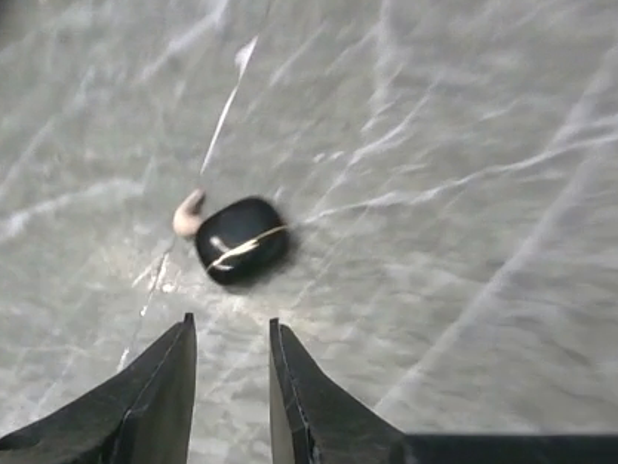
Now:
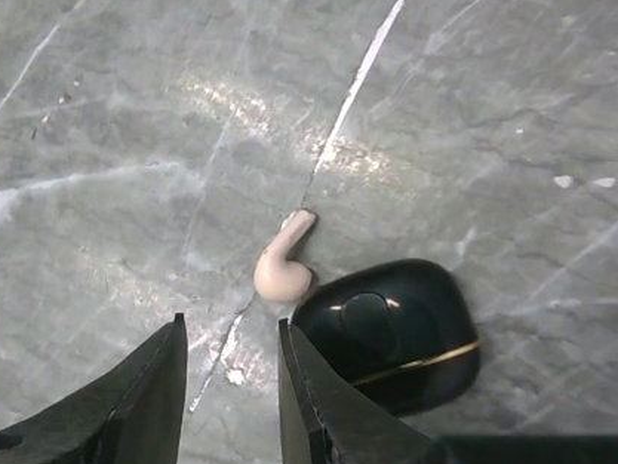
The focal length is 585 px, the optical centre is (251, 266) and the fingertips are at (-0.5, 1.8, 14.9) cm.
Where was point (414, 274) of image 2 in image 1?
[251, 200]
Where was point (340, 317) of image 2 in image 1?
[216, 233]
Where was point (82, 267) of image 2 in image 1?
[70, 247]
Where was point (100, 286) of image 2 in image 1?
[82, 256]
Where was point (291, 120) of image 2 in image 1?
[186, 151]
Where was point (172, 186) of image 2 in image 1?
[124, 193]
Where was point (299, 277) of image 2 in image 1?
[196, 220]
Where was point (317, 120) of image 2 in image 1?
[200, 149]
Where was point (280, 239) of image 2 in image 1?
[185, 203]
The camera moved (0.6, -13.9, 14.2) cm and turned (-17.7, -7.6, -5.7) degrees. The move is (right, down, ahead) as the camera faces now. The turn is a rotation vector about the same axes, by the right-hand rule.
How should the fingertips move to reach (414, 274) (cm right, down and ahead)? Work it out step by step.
Match in image 1: (251, 200)
Lens distortion: small
With the camera's turn undone = (251, 200) rotated by (17.7, 7.6, 5.7) degrees = (350, 7)
Shift in y = 7 − 274 = -267 px
Pixels from centre = 7 − 266 = -259 px
Depth = (focal length × move down − pixels from centre × move ahead) / shift = (585 × (-13.9) − (-259) × 14.2) / (-267) = (-8131.5 − (-3677.8)) / (-267) = -4453.7 / (-267) = 16.7 cm
Right of the camera = (x − centre x) × depth / focal length = (414 − 251) × 16.7 / 585 = 4.7 cm
Down from the camera = (y − centre y) × depth / focal length = (274 − 266) × 16.7 / 585 = 0.2 cm
From the fingertips = (right, down, depth) − fingertips = (4.7, 0.2, 16.7) − (-0.5, 1.8, 14.9) = (5.2, -1.6, 1.8) cm
Between the fingers? no
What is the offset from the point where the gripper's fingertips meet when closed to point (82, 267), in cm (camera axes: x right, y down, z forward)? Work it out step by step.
Match in image 1: (70, 247)
Lens distortion: small
With the camera's turn undone = (70, 247) rotated by (17.7, 7.6, 5.7) degrees = (156, 47)
Shift in y = 47 − 267 = -220 px
Pixels from centre = 47 − 266 = -219 px
Depth = (focal length × move down − pixels from centre × move ahead) / shift = (585 × (-13.9) − (-219) × 14.2) / (-220) = (-8131.5 − (-3109.8)) / (-220) = -5021.7 / (-220) = 22.8 cm
Right of the camera = (x − centre x) × depth / focal length = (82 − 251) × 22.8 / 585 = -6.6 cm
Down from the camera = (y − centre y) × depth / focal length = (267 − 266) × 22.8 / 585 = 0.0 cm
From the fingertips = (right, down, depth) − fingertips = (-6.6, 0.0, 22.8) − (-0.5, 1.8, 14.9) = (-6.1, -1.8, 7.9) cm
Between the fingers? no
